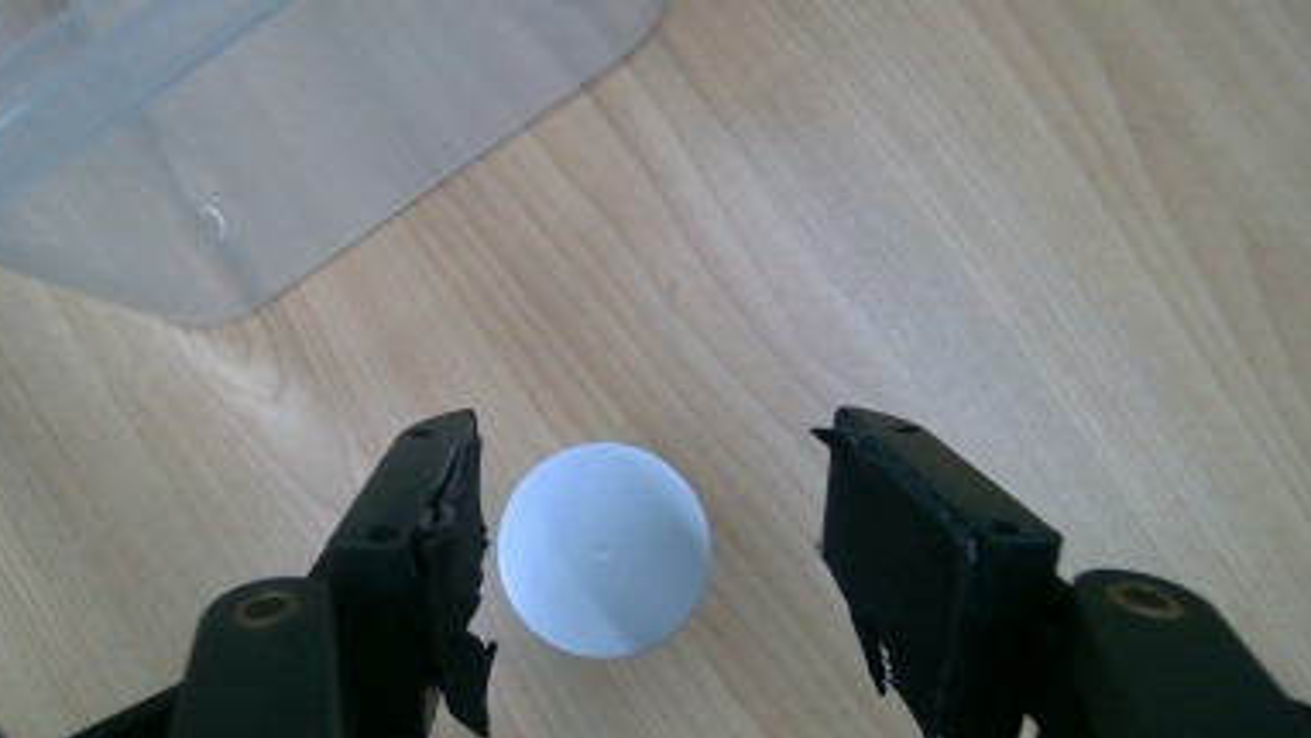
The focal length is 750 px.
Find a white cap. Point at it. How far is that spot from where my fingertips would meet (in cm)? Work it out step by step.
Where the fingertips would meet: at (650, 469), depth ~ 11.2 cm
White cap: at (605, 530), depth ~ 13.8 cm
Forward = object depth - fingertip depth = 13.8 - 11.2 = 2.6 cm
Right of the fingertips ~ -0.6 cm
Down from the fingertips ~ 1.3 cm
Distance = sqrt(forward**2 + right**2 + down**2) = sqrt(2.6**2 + (-0.6)**2 + 1.3**2) = 3.0 cm
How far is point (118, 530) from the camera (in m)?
0.194
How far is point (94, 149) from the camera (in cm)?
11.8
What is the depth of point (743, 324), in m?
0.196
